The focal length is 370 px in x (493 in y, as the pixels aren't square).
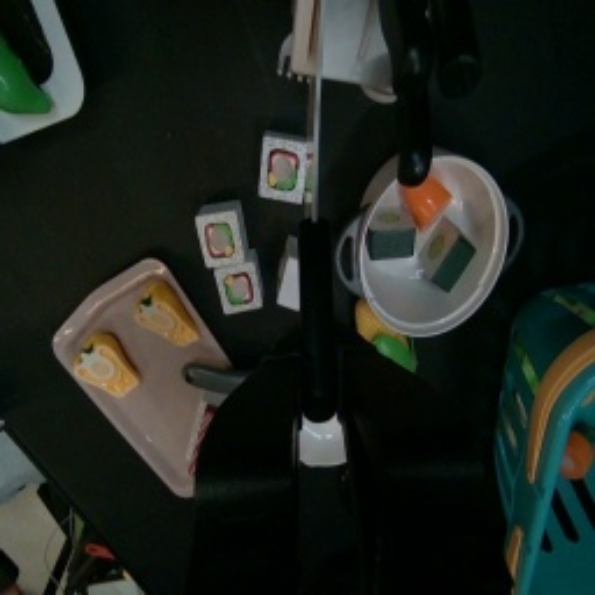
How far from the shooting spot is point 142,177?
31.2cm

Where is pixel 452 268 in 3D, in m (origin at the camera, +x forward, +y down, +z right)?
(0.311, -0.017, 0.131)

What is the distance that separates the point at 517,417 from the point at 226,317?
11.37 inches

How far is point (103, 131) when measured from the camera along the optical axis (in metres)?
0.297

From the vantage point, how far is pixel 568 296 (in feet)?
1.068

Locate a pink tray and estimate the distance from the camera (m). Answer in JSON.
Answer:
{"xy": [138, 338], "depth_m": 0.370}

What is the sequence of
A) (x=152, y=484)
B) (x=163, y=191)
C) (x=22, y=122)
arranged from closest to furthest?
(x=22, y=122) < (x=163, y=191) < (x=152, y=484)

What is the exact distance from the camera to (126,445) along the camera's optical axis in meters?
0.427

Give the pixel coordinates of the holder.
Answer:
[345, 36]

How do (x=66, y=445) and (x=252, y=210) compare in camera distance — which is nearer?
(x=252, y=210)

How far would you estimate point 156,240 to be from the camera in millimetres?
333

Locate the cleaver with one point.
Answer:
(317,159)

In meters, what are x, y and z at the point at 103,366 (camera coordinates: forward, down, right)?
(0.355, 0.052, -0.192)

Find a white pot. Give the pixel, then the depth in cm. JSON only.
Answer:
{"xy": [400, 296], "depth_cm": 32.9}

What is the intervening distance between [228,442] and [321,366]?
0.045m

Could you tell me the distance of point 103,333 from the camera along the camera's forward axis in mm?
359

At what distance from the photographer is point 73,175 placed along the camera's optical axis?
0.310m

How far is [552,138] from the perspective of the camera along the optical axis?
0.306 m

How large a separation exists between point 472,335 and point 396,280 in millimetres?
112

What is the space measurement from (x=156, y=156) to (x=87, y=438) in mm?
274

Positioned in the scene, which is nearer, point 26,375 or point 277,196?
point 277,196
